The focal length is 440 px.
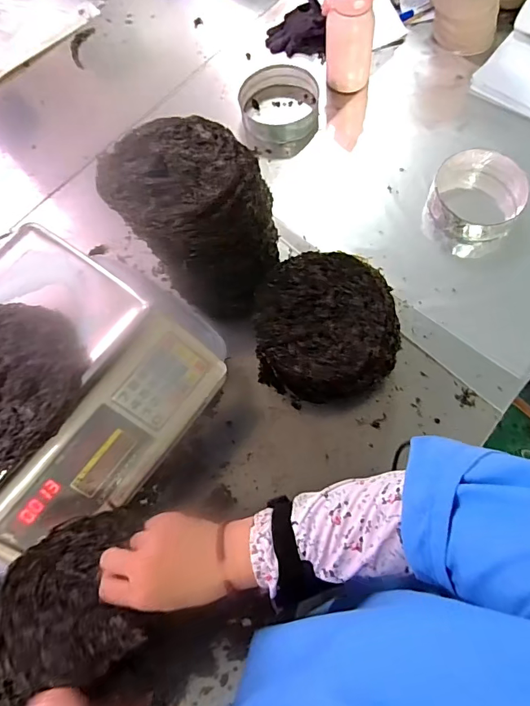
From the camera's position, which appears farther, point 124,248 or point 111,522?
point 124,248

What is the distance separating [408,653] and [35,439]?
1.364ft

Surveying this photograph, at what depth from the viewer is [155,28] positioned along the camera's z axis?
117.8cm

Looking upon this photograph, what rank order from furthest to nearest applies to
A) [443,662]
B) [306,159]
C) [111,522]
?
[306,159] → [111,522] → [443,662]

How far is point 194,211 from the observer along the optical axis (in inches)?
24.10

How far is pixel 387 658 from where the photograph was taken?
0.785 feet

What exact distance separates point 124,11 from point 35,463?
1263 millimetres

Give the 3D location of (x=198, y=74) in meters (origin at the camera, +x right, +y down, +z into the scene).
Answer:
(-0.163, -0.704, 1.099)

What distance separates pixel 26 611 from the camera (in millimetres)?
414

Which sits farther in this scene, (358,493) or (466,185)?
(466,185)

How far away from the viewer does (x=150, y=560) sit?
1.329 ft

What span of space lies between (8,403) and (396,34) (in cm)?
119.8

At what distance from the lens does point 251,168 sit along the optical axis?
2.176 ft

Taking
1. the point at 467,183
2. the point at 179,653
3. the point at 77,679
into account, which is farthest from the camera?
the point at 467,183

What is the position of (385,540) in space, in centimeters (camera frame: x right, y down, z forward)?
(9.5, 14.5, 34.3)

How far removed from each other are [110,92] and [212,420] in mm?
924

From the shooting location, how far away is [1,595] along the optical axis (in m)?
0.426

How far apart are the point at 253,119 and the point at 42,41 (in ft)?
2.075

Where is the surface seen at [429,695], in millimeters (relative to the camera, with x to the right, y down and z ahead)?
(77, 157, 206)

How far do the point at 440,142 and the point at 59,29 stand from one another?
3.618ft

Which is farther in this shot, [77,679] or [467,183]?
[467,183]

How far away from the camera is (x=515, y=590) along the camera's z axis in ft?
0.739

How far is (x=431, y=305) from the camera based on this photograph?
0.840 metres
